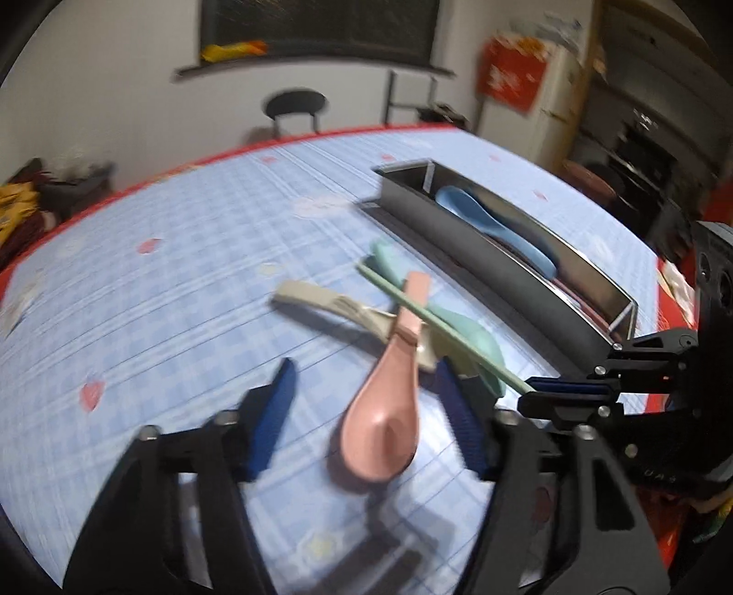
Question: Is the distance from the camera to the pink spoon at column 383, row 421 smaller than the distance from the camera to point column 505, row 147?
a: No b: Yes
Answer: b: Yes

Question: The pink spoon at column 383, row 421 and point column 505, row 147: distance?
a: 1328 mm b: 2016 mm c: 4645 mm d: 3060 mm
Answer: b: 2016 mm

Question: Measure point column 392, row 74 to point column 487, row 358, straight line.
a: 783 mm b: 1588 mm
Answer: b: 1588 mm

